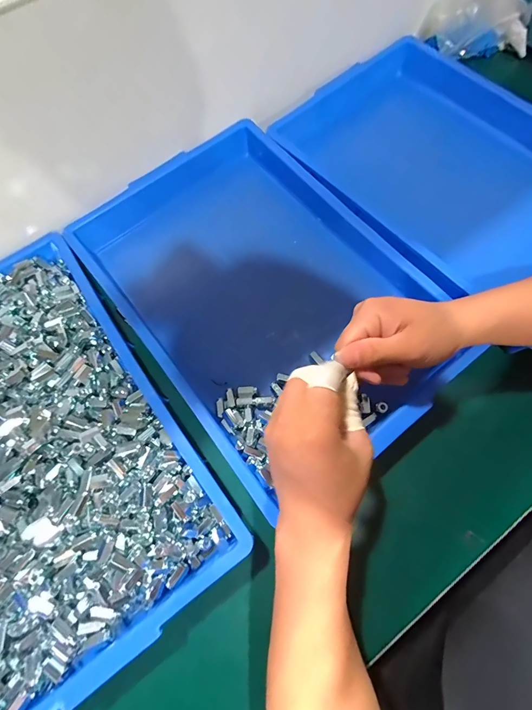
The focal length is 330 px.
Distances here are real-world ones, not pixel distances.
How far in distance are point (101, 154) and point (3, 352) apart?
0.255 m

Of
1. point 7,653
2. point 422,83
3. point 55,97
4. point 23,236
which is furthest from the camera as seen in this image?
point 422,83

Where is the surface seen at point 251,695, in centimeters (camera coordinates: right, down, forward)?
(-1.3, 30.3, 29.0)

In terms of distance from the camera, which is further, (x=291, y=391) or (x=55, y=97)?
(x=55, y=97)

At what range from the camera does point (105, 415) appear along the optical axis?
325 mm

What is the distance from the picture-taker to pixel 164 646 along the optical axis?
29.9 cm

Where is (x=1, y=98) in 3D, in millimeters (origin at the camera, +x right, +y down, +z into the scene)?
(-241, -233, 296)

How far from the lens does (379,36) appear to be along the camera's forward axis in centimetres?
74.1

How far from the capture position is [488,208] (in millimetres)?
569

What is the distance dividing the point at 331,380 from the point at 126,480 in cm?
21.6

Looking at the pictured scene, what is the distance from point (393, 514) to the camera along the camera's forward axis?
347 millimetres

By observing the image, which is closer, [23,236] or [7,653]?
[7,653]

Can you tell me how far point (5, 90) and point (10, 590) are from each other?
44.1cm

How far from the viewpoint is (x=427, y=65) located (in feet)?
1.602

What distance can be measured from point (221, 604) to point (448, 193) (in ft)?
2.341

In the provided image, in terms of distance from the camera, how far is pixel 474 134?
49.5cm

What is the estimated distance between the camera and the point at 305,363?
37.4 centimetres

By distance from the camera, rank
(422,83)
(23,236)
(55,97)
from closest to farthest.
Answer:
(55,97), (23,236), (422,83)

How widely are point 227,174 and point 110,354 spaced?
0.982 ft

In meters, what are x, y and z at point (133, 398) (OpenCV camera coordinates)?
(-0.138, 0.045, 0.339)

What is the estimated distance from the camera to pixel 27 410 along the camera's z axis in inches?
12.53

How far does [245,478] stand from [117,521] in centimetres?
12.2

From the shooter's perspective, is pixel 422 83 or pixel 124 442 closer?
pixel 124 442
